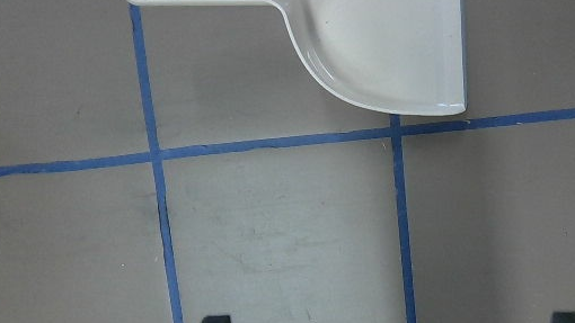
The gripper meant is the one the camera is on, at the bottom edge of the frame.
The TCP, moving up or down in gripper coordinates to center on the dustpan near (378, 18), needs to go 12.8 cm up.
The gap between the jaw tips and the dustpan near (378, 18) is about 39.4 cm.
